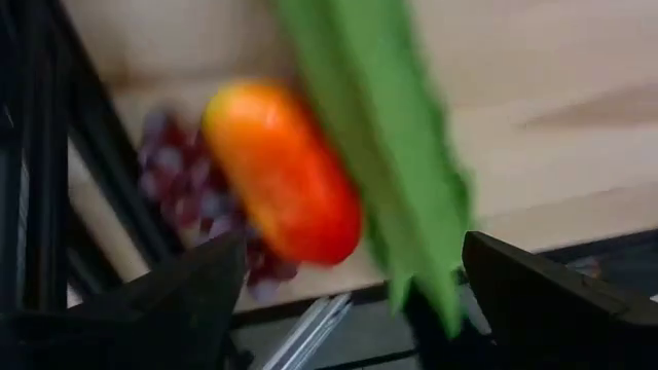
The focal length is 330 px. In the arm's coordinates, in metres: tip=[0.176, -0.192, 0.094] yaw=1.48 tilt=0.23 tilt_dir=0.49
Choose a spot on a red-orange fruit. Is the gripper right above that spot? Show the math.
Red-orange fruit: pixel (283, 170)
Going straight down, the gripper lands at: (335, 158)
Gap right in the image ≈ -0.026 m
Gap up in the image ≈ 0.000 m
Image right, in the arm's axes = (cos(yaw), sin(yaw)) = (cos(1.48), sin(1.48)) = (0.091, 0.996)
Image up, in the arm's axes = (-sin(yaw), cos(yaw)) = (-0.996, 0.091)
Move = gap right × image right + gap up × image up = -0.026 × (0.091, 0.996) + 0.000 × (-0.996, 0.091) = (-0.002, -0.026) m
New position = tip + move = (0.176, -0.192) + (-0.002, -0.026) = (0.174, -0.218) m
Length of the move = √((-0.002)² + (-0.026)²) = 0.026 m
Lined up (within 0.02 m)? 0.026 ≥ 0.02, so no
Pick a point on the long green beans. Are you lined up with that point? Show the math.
Long green beans: pixel (380, 154)
Going straight down, the gripper lands at: (335, 158)
Gap right in the image ≈ 0.023 m
Gap up in the image ≈ 0.000 m
Image right, in the arm's axes = (cos(yaw), sin(yaw)) = (cos(1.48), sin(1.48)) = (0.091, 0.996)
Image up, in the arm's axes = (-sin(yaw), cos(yaw)) = (-0.996, 0.091)
Move = gap right × image right + gap up × image up = 0.023 × (0.091, 0.996) + 0.000 × (-0.996, 0.091) = (0.002, 0.023) m
New position = tip + move = (0.176, -0.192) + (0.002, 0.023) = (0.178, -0.169) m
Length of the move = √(0.002² + 0.023²) = 0.023 m
Lined up (within 0.02 m)? 0.023 ≥ 0.02, so no
